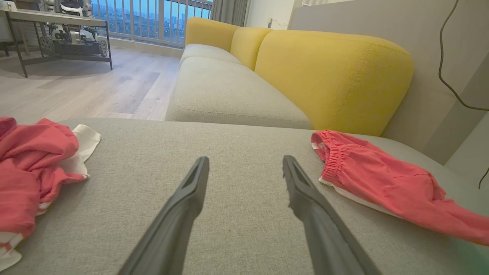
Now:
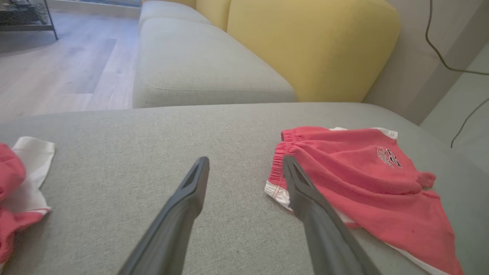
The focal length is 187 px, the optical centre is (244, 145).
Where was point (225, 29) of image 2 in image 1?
[253, 69]
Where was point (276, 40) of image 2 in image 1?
[296, 78]
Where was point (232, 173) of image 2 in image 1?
[236, 173]
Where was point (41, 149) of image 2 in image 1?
[90, 137]
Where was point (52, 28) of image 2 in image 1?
[109, 60]
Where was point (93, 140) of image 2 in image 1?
[129, 136]
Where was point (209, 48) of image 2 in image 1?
[236, 82]
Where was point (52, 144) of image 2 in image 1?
[99, 135]
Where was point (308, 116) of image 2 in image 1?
hidden
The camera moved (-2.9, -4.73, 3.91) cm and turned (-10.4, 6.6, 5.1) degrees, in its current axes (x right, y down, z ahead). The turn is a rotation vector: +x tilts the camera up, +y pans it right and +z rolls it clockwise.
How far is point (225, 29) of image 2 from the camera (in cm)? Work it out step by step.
In image 1: (253, 69)
Lens distortion: small
With the camera's turn undone = (253, 69) rotated by (10.4, -6.6, -5.1) degrees = (222, 26)
Shift in x = 222 - 225 = -3 px, too small to triangulate
Estimated depth ≈ 147.9 cm
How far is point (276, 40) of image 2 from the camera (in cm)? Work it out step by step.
In image 1: (296, 78)
Lens distortion: small
With the camera's turn undone = (296, 78) rotated by (10.4, -6.6, -5.1) degrees = (269, 35)
Shift in x = 269 - 276 = -7 px, too small to triangulate
Estimated depth ≈ 87.1 cm
